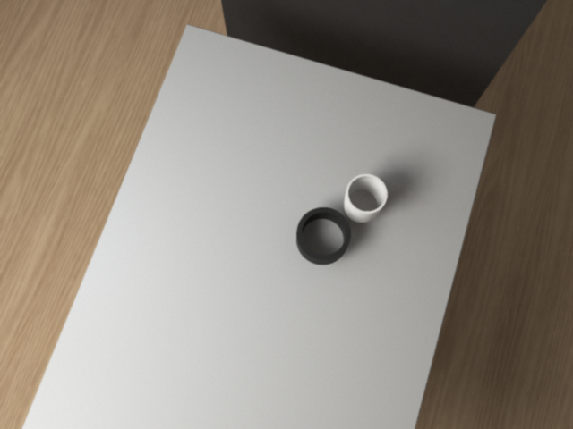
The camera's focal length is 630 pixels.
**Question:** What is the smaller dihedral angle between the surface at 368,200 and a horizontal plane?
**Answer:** around 0 deg

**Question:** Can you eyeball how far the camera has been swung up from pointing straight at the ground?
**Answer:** around 15 deg

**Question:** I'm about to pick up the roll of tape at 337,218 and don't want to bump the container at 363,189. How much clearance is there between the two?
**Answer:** around 1.4 centimetres

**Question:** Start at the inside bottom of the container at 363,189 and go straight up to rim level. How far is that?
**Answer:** around 7.2 centimetres

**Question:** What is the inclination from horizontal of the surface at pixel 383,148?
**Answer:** around 0 deg

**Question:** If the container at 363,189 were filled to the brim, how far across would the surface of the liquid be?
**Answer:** around 6.3 centimetres

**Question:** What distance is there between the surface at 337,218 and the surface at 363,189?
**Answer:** around 8.6 centimetres

